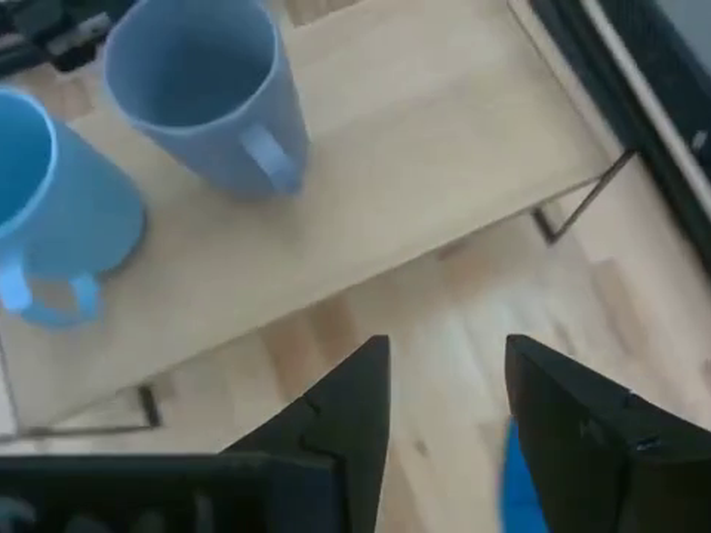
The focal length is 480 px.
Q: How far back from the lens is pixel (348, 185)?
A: 31.5 cm
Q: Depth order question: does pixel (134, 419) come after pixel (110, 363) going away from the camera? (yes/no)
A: Yes
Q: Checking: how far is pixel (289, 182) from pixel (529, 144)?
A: 16.3 cm
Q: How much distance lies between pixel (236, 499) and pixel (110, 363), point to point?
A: 30.4 cm
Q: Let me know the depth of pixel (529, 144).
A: 30.3 cm
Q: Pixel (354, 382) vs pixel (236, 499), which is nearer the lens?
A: Pixel (236, 499)
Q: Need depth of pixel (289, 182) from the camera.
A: 23.8 cm
